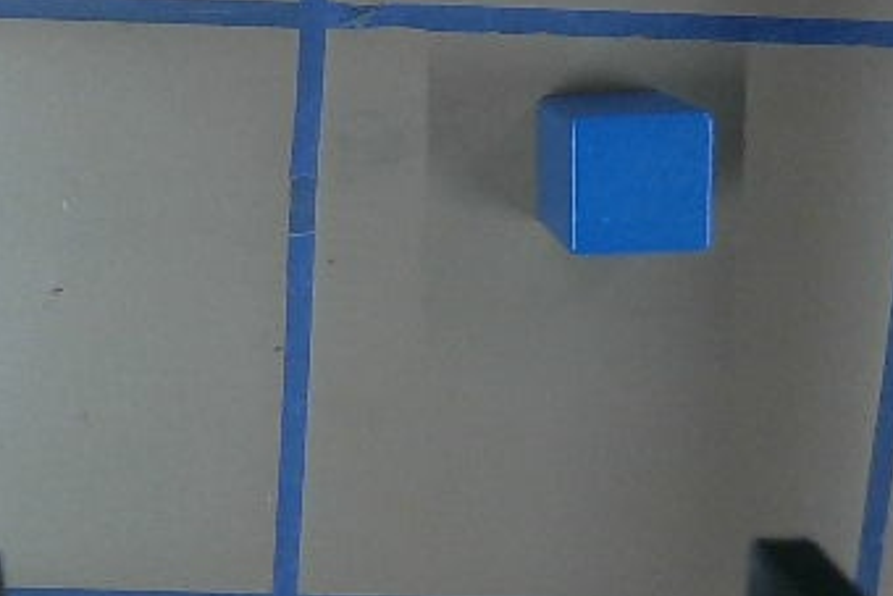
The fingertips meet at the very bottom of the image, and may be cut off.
Are my finger tips less than 430 mm off from the blue block at (x=623, y=169)? (yes/no)
yes

